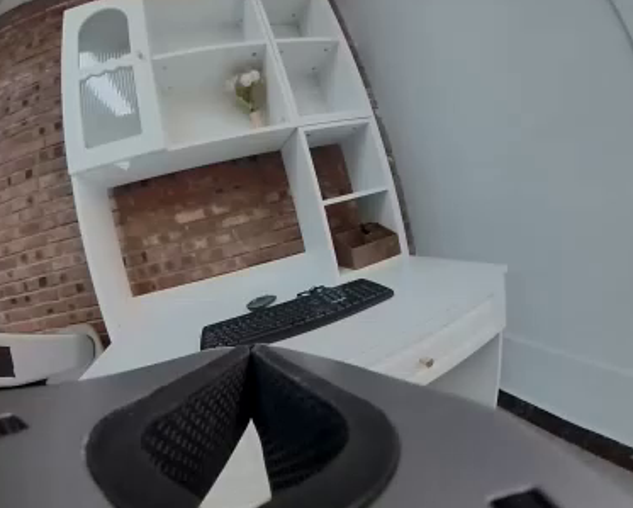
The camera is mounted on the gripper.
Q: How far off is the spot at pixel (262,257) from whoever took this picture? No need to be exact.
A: It's roughly 105 cm from the lens.
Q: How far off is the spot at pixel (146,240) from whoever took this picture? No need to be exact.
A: It's roughly 86 cm from the lens.
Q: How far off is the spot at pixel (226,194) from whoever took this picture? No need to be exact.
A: It's roughly 97 cm from the lens.
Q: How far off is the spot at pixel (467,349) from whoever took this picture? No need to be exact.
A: It's roughly 52 cm from the lens.
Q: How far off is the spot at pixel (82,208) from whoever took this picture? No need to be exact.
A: It's roughly 52 cm from the lens.
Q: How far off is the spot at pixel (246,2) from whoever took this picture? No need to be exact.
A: It's roughly 68 cm from the lens.
